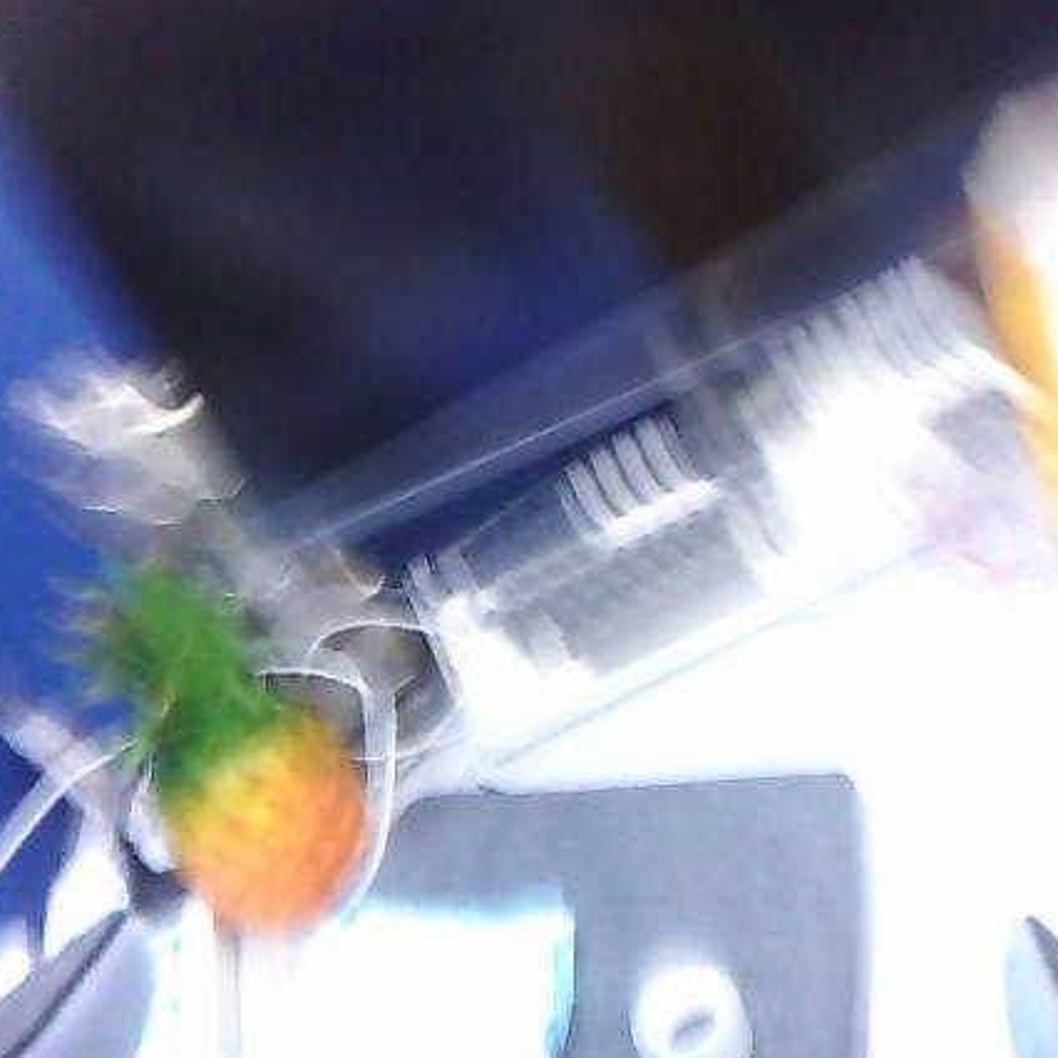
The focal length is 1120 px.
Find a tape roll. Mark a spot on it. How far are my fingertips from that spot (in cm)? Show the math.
Where the fingertips would meet: at (569, 929), depth ≈ 9.5 cm
Tape roll: at (689, 1019), depth ≈ 46.1 cm
Forward = object depth − fingertip depth = 46.1 − 9.5 = 36.6 cm
Right of the fingertips ≈ 1.3 cm
Down from the fingertips ≈ 18.3 cm
Distance = √(forward² + right² + down²) = √(36.6² + 1.3² + 18.3²) = 40.9 cm
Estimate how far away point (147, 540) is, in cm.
61.2
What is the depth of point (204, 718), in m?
0.547
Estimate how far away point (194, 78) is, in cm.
50.3
